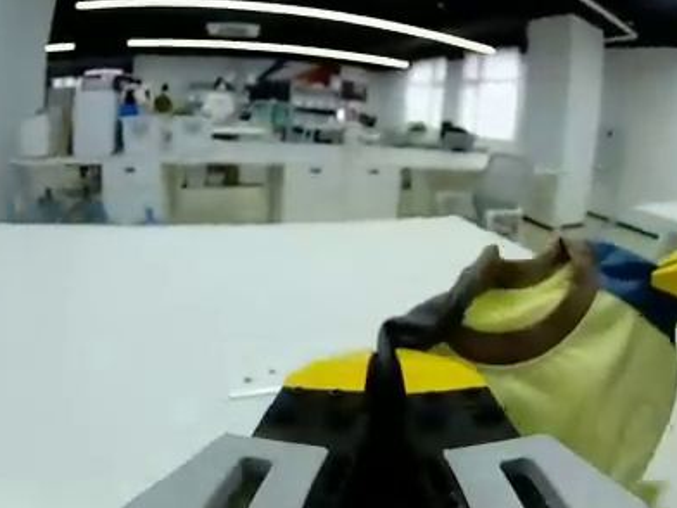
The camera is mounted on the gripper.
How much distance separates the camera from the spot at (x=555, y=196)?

371 centimetres

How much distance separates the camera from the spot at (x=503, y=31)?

434 centimetres

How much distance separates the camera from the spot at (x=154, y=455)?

27 centimetres

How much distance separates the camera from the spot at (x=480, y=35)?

458 centimetres

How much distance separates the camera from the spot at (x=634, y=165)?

348 centimetres

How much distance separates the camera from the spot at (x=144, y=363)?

39 centimetres

